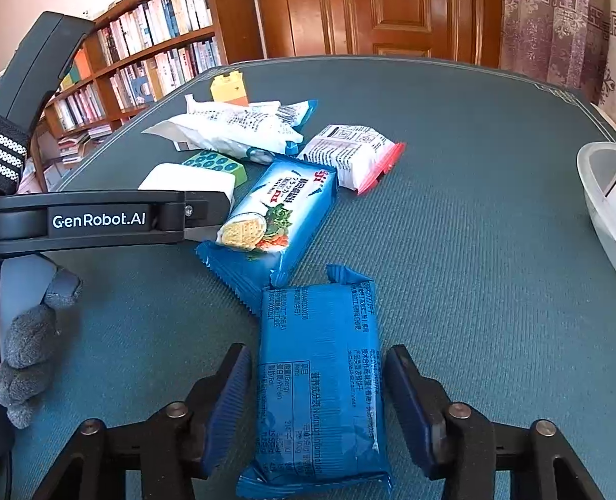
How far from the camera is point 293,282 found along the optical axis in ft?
0.519

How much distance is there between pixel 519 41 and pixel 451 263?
59.7 cm

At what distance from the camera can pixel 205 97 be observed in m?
0.428

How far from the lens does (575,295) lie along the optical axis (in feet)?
0.397

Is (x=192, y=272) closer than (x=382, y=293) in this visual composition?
No

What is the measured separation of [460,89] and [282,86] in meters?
0.243

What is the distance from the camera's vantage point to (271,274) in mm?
146

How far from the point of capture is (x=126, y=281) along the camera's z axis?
7.05 inches

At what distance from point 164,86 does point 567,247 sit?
140.2cm

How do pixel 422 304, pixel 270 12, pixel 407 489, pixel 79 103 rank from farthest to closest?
pixel 79 103 > pixel 270 12 > pixel 422 304 > pixel 407 489

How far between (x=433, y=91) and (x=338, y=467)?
1.279 ft

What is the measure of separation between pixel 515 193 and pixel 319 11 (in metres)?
1.013

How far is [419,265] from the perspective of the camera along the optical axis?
15.4cm

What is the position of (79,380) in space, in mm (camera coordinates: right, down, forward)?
(-135, 73, 132)

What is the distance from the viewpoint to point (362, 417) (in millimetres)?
92

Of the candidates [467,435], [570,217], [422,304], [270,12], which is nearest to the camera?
[467,435]

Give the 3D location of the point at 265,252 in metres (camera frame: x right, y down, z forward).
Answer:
(-0.021, 0.001, 0.152)

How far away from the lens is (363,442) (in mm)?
87

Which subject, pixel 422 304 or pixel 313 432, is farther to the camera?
pixel 422 304

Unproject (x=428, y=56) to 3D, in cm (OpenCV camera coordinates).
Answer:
(38.8, -64.7, 81.6)

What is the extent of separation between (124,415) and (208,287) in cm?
8.5

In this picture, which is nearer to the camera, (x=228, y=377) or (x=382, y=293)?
(x=228, y=377)

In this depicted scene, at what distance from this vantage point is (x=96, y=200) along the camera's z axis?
9.5 centimetres
